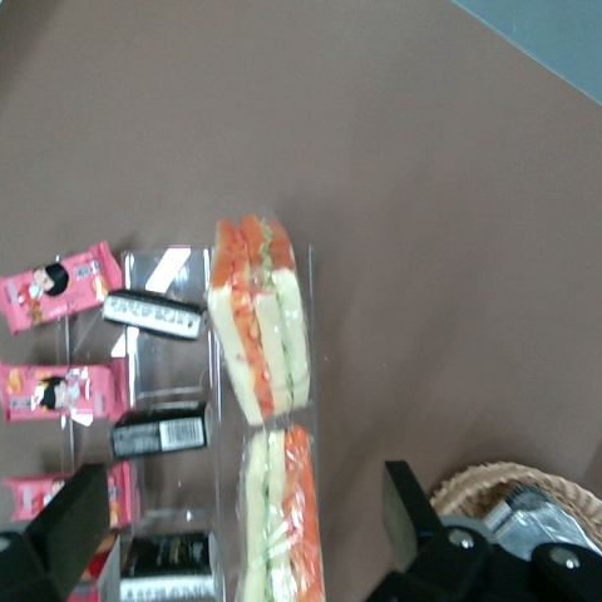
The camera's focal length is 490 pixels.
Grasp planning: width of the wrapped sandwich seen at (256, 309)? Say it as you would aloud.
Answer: Five centimetres.
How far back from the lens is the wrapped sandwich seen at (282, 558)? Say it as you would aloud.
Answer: Thirty-one centimetres.
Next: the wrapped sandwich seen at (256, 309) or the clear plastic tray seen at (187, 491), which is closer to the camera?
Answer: The wrapped sandwich.
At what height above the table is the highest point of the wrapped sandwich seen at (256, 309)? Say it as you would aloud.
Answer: Twenty-six centimetres.
